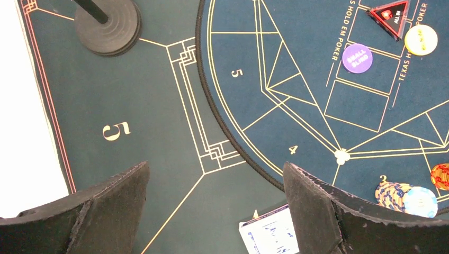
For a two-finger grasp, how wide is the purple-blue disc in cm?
about 4.7 centimetres

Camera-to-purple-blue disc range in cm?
about 35.7 centimetres

